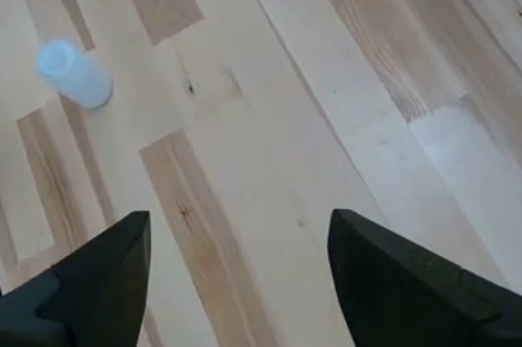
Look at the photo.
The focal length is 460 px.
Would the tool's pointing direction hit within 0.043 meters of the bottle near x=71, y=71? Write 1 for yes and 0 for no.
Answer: 0
